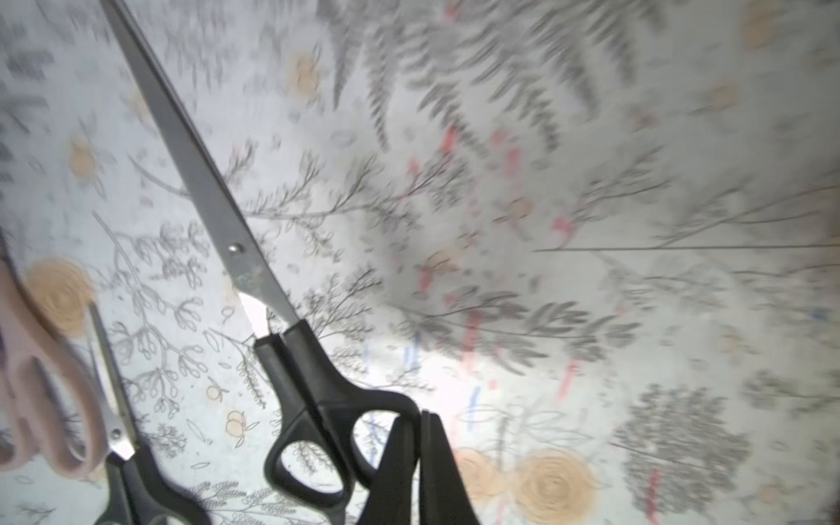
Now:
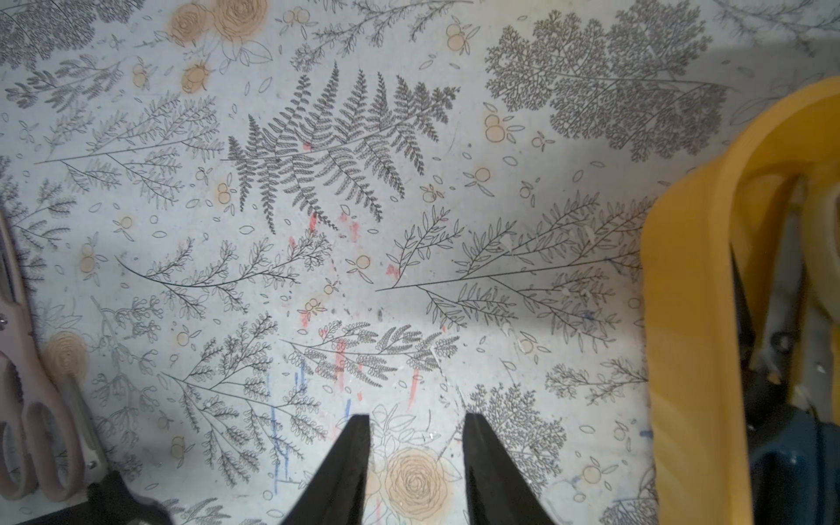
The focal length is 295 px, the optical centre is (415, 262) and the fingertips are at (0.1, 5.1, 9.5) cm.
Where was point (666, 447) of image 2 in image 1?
out of view
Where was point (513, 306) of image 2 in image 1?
[722, 291]
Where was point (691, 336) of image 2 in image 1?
out of view
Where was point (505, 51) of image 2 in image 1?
out of view
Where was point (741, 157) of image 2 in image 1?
out of view
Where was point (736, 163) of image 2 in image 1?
out of view
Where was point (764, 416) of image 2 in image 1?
out of view
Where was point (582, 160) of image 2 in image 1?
out of view
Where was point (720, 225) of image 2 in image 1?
out of view
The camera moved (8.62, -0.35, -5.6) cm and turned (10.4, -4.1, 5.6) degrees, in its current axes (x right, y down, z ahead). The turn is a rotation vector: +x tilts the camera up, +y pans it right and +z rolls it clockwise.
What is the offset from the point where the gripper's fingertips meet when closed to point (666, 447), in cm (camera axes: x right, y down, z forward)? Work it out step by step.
Same point in image 1: out of view, so can't triangulate
Estimated depth ≈ 13.7 cm
Right of the camera ≈ 11.7 cm
Down from the camera ≈ 8.1 cm
Offset = (right, down, depth) − fingertips = (11.7, 8.1, 13.7) − (0.1, 5.1, 9.5) = (11.6, 3.0, 4.2) cm
Would the fingertips close on that exact spot? no
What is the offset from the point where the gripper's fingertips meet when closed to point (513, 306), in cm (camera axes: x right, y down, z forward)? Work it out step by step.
Same point in image 1: (722, 291)
Lens distortion: small
With the camera's turn undone = (722, 291) rotated by (-10.4, 4.1, -5.6) degrees = (783, 316)
Parallax in x = 783 − 513 = 270 px
Pixels from centre = 783 − 415 = 368 px
Depth = (focal length × move right − pixels from centre × move ahead) ÷ parallax = (295 × 8.62 − 368 × (-5.6)) ÷ 270 = (2542.9 − (-2060.8)) ÷ 270 = 4603.7 ÷ 270 = 17.1 cm
Right of the camera = (x − centre x) × depth ÷ focal length = (513 − 415) × 17.1 ÷ 295 = 5.7 cm
Down from the camera = (y − centre y) × depth ÷ focal length = (306 − 262) × 17.1 ÷ 295 = 2.6 cm
Offset = (right, down, depth) − fingertips = (5.7, 2.6, 17.1) − (0.1, 5.1, 9.5) = (5.6, -2.5, 7.6) cm
Would the fingertips close on that exact spot? no
